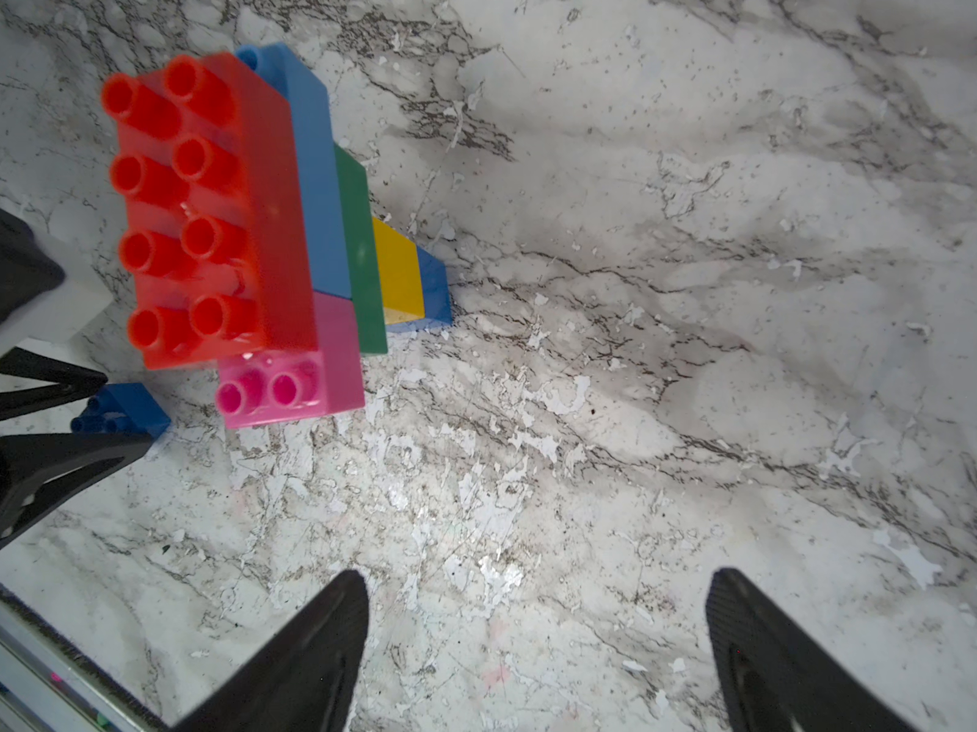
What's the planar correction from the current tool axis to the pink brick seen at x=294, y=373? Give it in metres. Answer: In the end effector's frame, pointing the fingers straight at the pink brick seen at x=294, y=373 calls for a shift of 0.060 m to the left and 0.039 m up.
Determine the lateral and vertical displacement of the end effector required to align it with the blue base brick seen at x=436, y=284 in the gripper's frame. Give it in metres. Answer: Move 0.047 m to the left and 0.029 m up.
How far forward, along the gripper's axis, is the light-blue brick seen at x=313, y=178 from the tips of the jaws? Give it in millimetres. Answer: About 62 mm, forward only.
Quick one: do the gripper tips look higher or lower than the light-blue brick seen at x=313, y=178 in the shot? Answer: The gripper tips are lower in the shot.
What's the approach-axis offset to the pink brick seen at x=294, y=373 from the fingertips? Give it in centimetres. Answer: 3.0 cm.
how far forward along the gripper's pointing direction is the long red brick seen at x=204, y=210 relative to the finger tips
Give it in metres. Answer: About 0.032 m, forward only.
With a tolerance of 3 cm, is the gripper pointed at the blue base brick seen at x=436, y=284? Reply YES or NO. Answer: NO.
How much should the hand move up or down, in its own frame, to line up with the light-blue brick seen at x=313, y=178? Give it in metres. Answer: You'd move 0.080 m up.
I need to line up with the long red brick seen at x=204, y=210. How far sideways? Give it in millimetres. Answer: From here, 72 mm to the left.
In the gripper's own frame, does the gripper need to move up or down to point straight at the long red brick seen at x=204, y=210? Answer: In the tool frame, the vertical direction toward the long red brick seen at x=204, y=210 is up.
